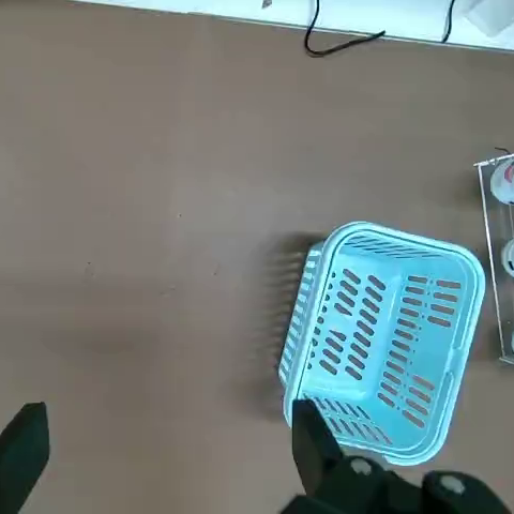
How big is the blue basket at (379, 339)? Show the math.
Actual size ≈ 26.4 cm
Edge pixels: (351, 446), (406, 233)
Size in the image = √((406 − 351)² + (446 − 233)²) = 220 px
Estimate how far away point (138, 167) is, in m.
0.627
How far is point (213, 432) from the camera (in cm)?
64.4
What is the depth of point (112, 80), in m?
0.621
